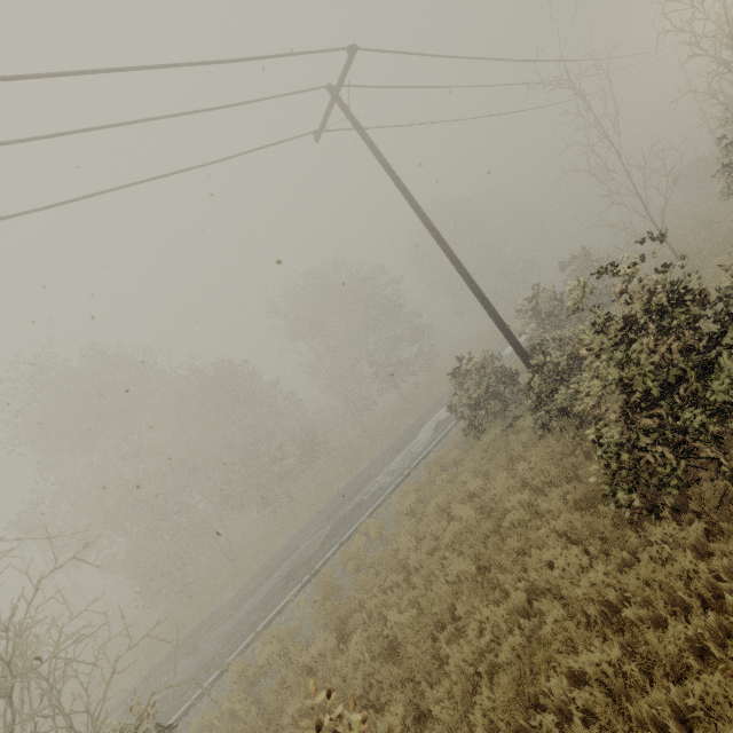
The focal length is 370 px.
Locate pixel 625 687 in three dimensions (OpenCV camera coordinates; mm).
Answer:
(3130, 3876, 4422)

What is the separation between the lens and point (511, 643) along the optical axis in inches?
211

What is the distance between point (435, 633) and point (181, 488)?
22284 mm

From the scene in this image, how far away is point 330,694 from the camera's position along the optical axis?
10.7 ft

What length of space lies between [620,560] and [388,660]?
4.86 meters

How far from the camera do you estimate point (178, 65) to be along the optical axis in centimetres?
672

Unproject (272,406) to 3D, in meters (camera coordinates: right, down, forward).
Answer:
(-7.76, 3.24, 30.09)

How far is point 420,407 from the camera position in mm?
29359

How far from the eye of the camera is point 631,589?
16.3ft

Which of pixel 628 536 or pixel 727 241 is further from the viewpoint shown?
pixel 727 241

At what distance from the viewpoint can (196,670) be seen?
39.5 feet

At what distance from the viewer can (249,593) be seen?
15352 mm

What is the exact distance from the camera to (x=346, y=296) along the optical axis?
34.9 m

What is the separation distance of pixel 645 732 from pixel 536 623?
212 centimetres

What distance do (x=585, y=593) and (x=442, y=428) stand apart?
44.3 feet

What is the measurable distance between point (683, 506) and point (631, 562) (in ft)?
4.37

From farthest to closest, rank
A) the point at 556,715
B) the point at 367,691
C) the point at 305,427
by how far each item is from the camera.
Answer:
the point at 305,427, the point at 367,691, the point at 556,715

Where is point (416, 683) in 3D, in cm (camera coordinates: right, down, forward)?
(88, 558, 646)

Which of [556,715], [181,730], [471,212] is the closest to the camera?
[556,715]

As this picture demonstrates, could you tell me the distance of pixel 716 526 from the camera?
17.4ft

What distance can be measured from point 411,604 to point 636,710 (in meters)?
4.71

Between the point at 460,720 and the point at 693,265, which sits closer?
the point at 460,720
